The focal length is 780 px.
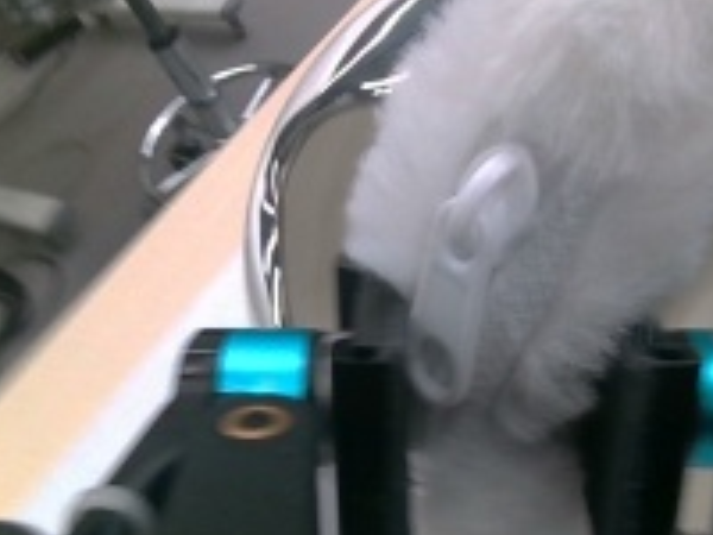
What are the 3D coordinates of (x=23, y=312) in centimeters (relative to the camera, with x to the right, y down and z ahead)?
(-56.3, 7.7, 135.8)

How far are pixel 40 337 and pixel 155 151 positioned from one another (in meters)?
0.36

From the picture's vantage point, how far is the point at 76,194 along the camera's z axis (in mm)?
1502

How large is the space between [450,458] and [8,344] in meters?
1.37

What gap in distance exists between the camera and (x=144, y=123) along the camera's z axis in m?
1.56

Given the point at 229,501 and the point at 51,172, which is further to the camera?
the point at 51,172

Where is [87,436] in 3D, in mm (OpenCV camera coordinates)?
(-93, 59, 274)

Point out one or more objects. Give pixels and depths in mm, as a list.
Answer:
- white fluffy pouch (654, 98): 76 mm

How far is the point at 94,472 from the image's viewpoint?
26.1 centimetres

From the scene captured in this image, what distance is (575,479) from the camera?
0.09 m

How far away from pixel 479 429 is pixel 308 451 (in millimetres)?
28

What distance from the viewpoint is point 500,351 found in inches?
3.41

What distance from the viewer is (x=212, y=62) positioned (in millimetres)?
1645

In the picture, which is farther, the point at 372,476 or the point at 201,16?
the point at 201,16

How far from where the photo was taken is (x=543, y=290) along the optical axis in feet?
0.28

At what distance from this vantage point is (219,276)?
30.1 cm

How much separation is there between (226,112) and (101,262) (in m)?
0.34

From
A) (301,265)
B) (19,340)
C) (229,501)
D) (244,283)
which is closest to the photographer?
(229,501)
